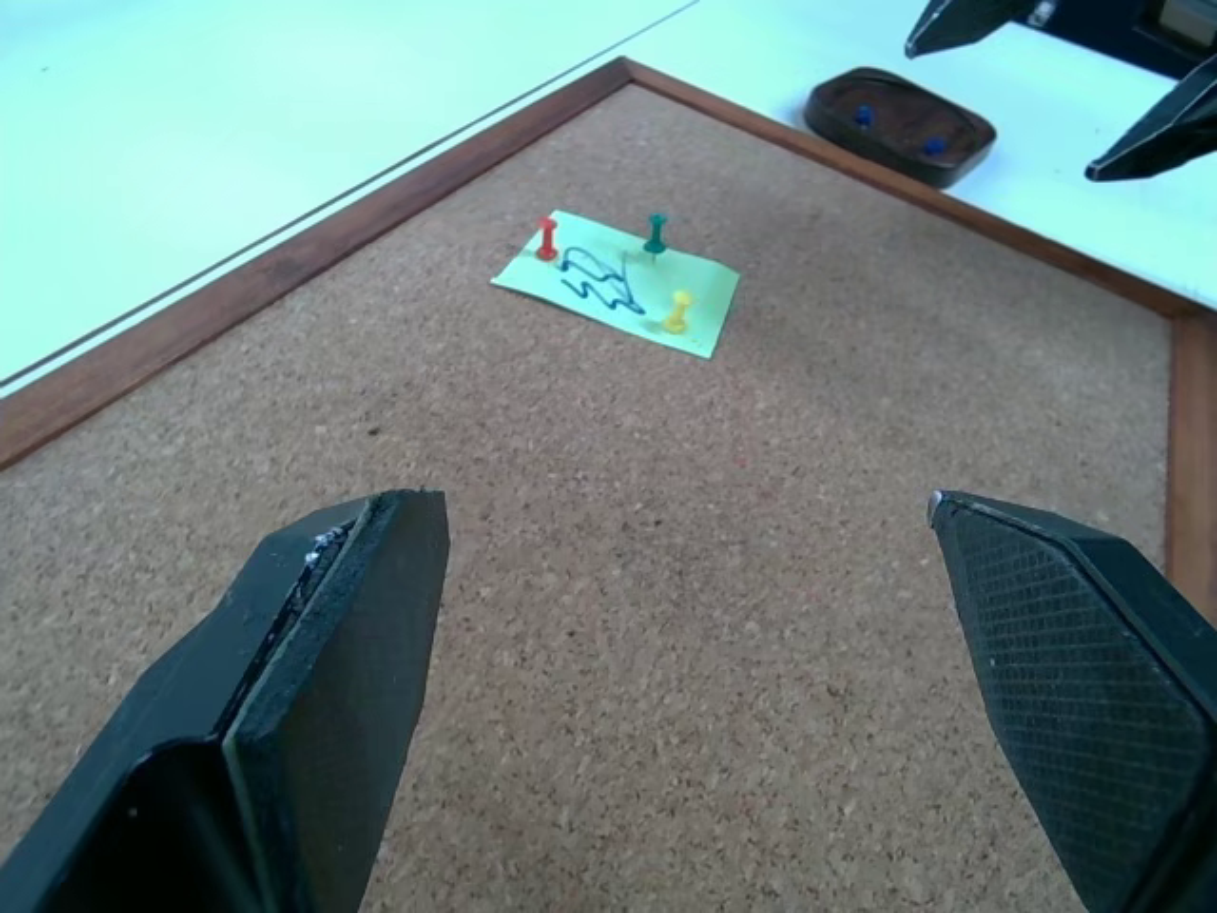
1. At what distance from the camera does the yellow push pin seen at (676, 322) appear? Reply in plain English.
I'd say 25.1 centimeters.
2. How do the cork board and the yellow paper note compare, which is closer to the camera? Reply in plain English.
The cork board is in front.
